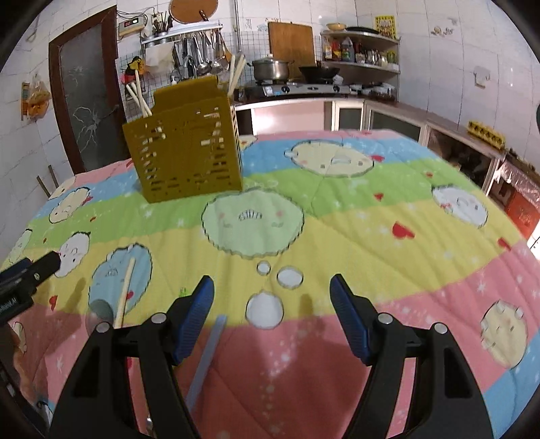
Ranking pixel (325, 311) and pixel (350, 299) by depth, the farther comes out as pixel (325, 311).
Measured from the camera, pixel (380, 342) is 6.1 cm away.
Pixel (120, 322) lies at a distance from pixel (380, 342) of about 19.2 cm.
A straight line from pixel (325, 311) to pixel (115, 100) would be 176.5 cm long.
